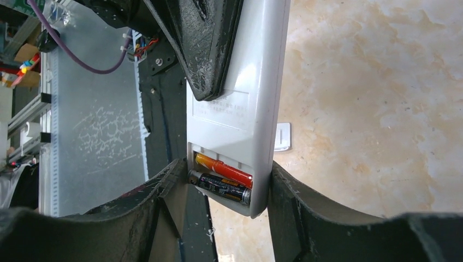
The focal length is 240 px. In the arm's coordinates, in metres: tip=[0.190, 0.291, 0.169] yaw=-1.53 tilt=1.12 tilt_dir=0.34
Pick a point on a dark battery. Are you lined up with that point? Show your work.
Dark battery: pixel (221, 187)
Where the gripper would land if it went straight down: (225, 165)
Error right in the image ≈ 0.007 m
Error up in the image ≈ -0.012 m
Image right, in the arm's axes = (cos(yaw), sin(yaw)) = (cos(-1.53), sin(-1.53)) = (0.041, -0.999)
Image up, in the arm's axes = (-sin(yaw), cos(yaw)) = (0.999, 0.041)
Move = error right × image right + error up × image up = 0.007 × (0.041, -0.999) + (-0.012) × (0.999, 0.041) = (-0.012, -0.007) m
Goal = tip + move = (0.190, 0.291) + (-0.012, -0.007) = (0.178, 0.284) m
Length of the move = √((-0.012)² + (-0.007)²) = 0.014 m
Lined up (within 0.02 m)? 0.014 < 0.02, so yes
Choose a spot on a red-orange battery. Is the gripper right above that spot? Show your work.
Red-orange battery: pixel (232, 173)
Where the gripper would land if it went straight down: (225, 165)
Error right in the image ≈ 0.016 m
Error up in the image ≈ -0.005 m
Image right, in the arm's axes = (cos(yaw), sin(yaw)) = (cos(-1.53), sin(-1.53)) = (0.041, -0.999)
Image up, in the arm's axes = (-sin(yaw), cos(yaw)) = (0.999, 0.041)
Move = error right × image right + error up × image up = 0.016 × (0.041, -0.999) + (-0.005) × (0.999, 0.041) = (-0.004, -0.016) m
Goal = tip + move = (0.190, 0.291) + (-0.004, -0.016) = (0.186, 0.275) m
Length of the move = √((-0.004)² + (-0.016)²) = 0.016 m
Lined up (within 0.02 m)? 0.016 < 0.02, so yes
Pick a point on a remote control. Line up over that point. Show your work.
Remote control: pixel (245, 103)
Where the gripper would land if it went straight down: (225, 165)
Error right in the image ≈ 0.033 m
Error up in the image ≈ 0.026 m
Image right, in the arm's axes = (cos(yaw), sin(yaw)) = (cos(-1.53), sin(-1.53)) = (0.041, -0.999)
Image up, in the arm's axes = (-sin(yaw), cos(yaw)) = (0.999, 0.041)
Move = error right × image right + error up × image up = 0.033 × (0.041, -0.999) + 0.026 × (0.999, 0.041) = (0.027, -0.032) m
Goal = tip + move = (0.190, 0.291) + (0.027, -0.032) = (0.217, 0.259) m
Length of the move = √(0.027² + (-0.032)²) = 0.042 m
Lined up already (within 0.02 m)? 0.042 ≥ 0.02, so no
